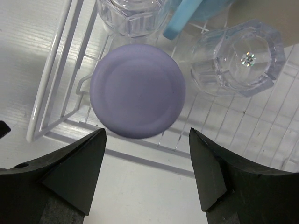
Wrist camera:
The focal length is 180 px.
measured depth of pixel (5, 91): 26 centimeters
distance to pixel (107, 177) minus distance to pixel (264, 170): 24 centimeters
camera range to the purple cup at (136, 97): 11 centimeters
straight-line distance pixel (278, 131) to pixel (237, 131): 8 centimeters
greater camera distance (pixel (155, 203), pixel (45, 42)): Pixel (155, 203)
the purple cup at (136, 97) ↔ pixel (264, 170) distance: 8 centimeters
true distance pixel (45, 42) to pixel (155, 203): 32 centimeters
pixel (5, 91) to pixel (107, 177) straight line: 20 centimeters
